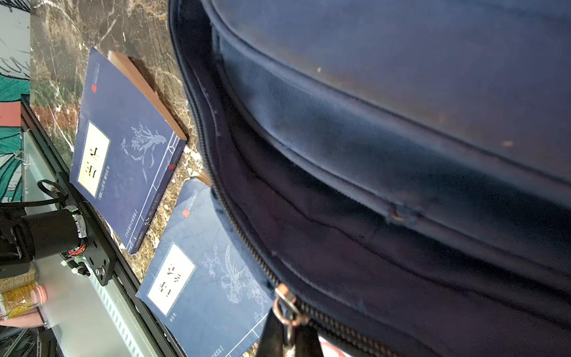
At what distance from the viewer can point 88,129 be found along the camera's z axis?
0.267 meters

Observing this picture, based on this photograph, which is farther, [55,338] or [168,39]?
[55,338]

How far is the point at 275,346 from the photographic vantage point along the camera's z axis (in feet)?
0.223

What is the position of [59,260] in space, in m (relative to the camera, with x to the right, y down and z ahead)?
(-0.480, 0.164, 0.470)

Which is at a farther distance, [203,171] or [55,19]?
[55,19]

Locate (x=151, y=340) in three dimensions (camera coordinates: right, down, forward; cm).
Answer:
(-19.0, 21.5, 30.9)

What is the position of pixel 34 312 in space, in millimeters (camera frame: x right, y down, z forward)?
(-690, 344, 603)

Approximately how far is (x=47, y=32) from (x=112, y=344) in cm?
48.6

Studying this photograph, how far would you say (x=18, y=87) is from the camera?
0.464 metres

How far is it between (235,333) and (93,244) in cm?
29.7

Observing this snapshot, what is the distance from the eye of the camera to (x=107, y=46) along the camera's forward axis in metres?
0.276

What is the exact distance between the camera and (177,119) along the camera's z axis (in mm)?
225

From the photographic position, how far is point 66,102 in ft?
1.173

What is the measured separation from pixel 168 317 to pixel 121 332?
182 mm

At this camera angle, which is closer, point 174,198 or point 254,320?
point 254,320

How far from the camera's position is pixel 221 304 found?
0.208 meters

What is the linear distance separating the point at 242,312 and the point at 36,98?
53.9 centimetres

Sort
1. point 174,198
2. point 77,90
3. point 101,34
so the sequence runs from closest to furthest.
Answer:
1. point 174,198
2. point 101,34
3. point 77,90

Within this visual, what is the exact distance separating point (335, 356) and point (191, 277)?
153 millimetres

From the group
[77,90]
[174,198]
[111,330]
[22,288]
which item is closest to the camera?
[174,198]

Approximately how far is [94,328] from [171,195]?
384 millimetres

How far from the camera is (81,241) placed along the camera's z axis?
0.355 m

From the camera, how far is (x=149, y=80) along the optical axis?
0.787 ft
